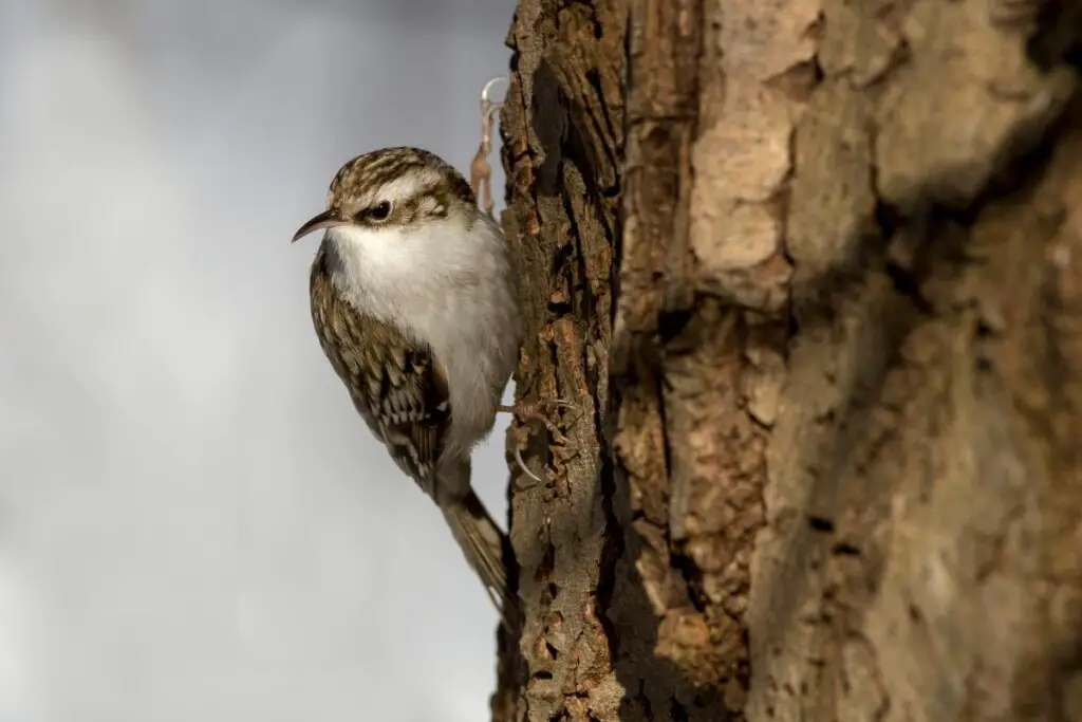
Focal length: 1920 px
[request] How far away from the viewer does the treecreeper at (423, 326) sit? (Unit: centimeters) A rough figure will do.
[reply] 43
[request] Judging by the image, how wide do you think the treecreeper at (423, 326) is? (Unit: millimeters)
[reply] 45
